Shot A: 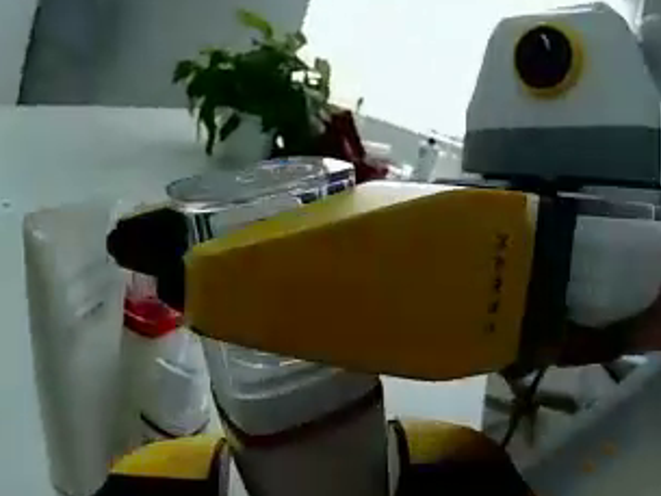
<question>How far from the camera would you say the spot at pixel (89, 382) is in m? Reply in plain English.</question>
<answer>The spot at pixel (89, 382) is at a depth of 0.16 metres.</answer>
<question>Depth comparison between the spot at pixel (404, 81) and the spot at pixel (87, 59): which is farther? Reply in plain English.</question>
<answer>Ranking the spot at pixel (404, 81) and the spot at pixel (87, 59) by depth, the farther comes out as the spot at pixel (87, 59).</answer>
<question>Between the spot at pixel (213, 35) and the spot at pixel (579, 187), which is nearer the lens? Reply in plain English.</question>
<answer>Between the spot at pixel (579, 187) and the spot at pixel (213, 35), the lens is nearest to the spot at pixel (579, 187).</answer>
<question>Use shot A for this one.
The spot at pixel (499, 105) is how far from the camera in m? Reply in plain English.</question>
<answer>The estimated depth of the spot at pixel (499, 105) from the camera is 0.15 metres.</answer>
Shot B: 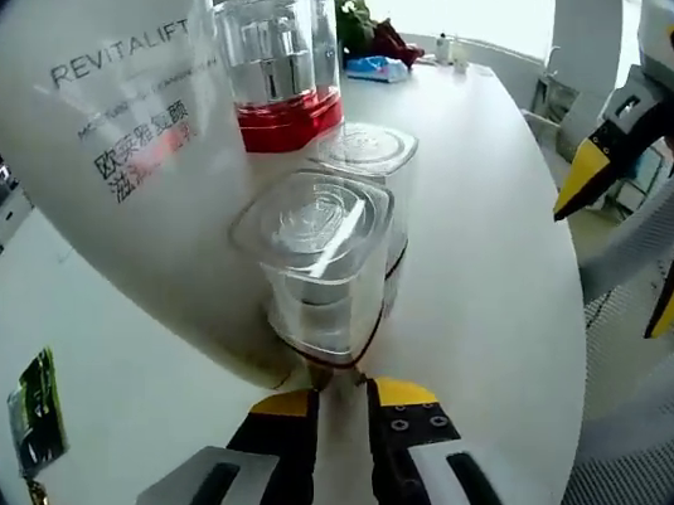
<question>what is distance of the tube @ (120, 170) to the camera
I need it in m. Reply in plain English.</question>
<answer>The camera sees the tube @ (120, 170) at a depth of 0.03 metres.</answer>
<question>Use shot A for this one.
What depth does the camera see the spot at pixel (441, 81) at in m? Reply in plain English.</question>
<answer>The distance from the camera to the spot at pixel (441, 81) comes out to 2.24 metres.</answer>
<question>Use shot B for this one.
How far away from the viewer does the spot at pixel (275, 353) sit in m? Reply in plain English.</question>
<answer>The picture puts the spot at pixel (275, 353) at a depth of 0.10 metres.</answer>
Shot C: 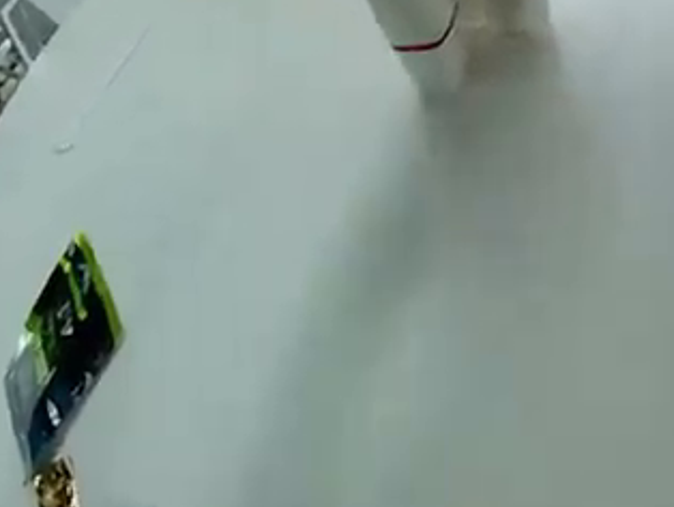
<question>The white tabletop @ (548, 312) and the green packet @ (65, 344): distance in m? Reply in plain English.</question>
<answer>A straight line from the white tabletop @ (548, 312) to the green packet @ (65, 344) would be 0.29 metres long.</answer>
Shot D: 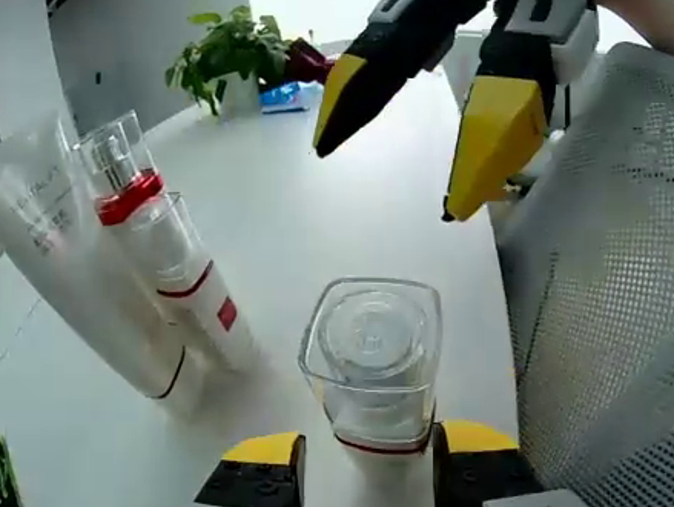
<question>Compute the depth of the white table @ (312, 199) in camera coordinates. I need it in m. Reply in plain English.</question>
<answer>The depth of the white table @ (312, 199) is 0.36 metres.</answer>
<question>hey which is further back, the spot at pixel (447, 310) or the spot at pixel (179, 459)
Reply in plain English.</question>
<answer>As for the spot at pixel (447, 310) and the spot at pixel (179, 459), the farther away is the spot at pixel (447, 310).</answer>
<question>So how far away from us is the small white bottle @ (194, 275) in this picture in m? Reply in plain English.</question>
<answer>From where the picture was taken, the small white bottle @ (194, 275) is about 0.15 metres away.</answer>
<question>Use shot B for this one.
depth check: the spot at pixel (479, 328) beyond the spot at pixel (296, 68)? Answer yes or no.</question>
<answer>yes</answer>
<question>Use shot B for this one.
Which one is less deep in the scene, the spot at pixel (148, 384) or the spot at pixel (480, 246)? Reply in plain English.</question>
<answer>Of the two, the spot at pixel (148, 384) and the spot at pixel (480, 246), the one nearest the camera is the spot at pixel (148, 384).</answer>
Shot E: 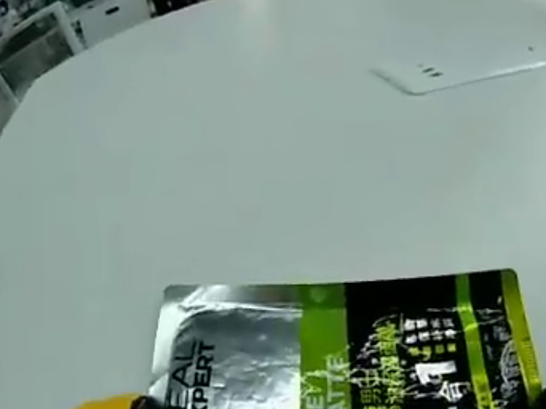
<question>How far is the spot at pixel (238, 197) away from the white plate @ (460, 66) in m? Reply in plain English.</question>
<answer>The distance from the spot at pixel (238, 197) to the white plate @ (460, 66) is 0.24 metres.</answer>
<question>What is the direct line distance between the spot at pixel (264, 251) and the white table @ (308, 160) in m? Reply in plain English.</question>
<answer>The actual distance between the spot at pixel (264, 251) and the white table @ (308, 160) is close to 0.07 metres.</answer>
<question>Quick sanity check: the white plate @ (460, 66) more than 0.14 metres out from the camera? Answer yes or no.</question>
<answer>yes</answer>
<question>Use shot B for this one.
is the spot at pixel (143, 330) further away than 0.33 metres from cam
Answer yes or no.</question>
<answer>no</answer>
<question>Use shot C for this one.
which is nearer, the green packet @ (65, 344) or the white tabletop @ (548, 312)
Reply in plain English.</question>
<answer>Of the green packet @ (65, 344) and the white tabletop @ (548, 312), nearest the camera position is the white tabletop.</answer>
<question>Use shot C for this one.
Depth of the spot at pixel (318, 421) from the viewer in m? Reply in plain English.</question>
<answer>The range from the camera to the spot at pixel (318, 421) is 0.17 metres.</answer>
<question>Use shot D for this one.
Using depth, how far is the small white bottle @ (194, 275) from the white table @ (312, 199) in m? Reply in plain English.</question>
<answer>Taking depth into account, the small white bottle @ (194, 275) and the white table @ (312, 199) are 0.23 metres apart.</answer>
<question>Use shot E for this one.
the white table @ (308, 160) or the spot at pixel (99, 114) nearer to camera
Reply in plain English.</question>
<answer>Of the spot at pixel (99, 114) and the white table @ (308, 160), the one nearer the lens is the white table @ (308, 160).</answer>
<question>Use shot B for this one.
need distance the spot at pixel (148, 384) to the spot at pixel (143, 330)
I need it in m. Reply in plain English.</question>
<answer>distance from the spot at pixel (148, 384) to the spot at pixel (143, 330) is roughly 0.05 metres</answer>
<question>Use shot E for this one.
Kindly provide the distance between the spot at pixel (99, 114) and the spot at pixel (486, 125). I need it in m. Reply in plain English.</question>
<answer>The straight-line distance between the spot at pixel (99, 114) and the spot at pixel (486, 125) is 0.34 metres.</answer>
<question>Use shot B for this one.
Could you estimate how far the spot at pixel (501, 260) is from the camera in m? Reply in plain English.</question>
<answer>Judging by eye, the spot at pixel (501, 260) is 0.19 metres from the camera.</answer>
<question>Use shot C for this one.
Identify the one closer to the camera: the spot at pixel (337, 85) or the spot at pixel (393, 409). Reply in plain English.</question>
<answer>Comparing the spot at pixel (337, 85) with the spot at pixel (393, 409), the nearer to the camera is the spot at pixel (393, 409).</answer>
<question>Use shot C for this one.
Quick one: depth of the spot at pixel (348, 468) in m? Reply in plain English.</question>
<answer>The distance from the camera to the spot at pixel (348, 468) comes out to 0.15 metres.</answer>
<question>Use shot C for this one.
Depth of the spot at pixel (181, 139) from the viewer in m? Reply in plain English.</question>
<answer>The spot at pixel (181, 139) has a depth from the camera of 0.29 metres.</answer>
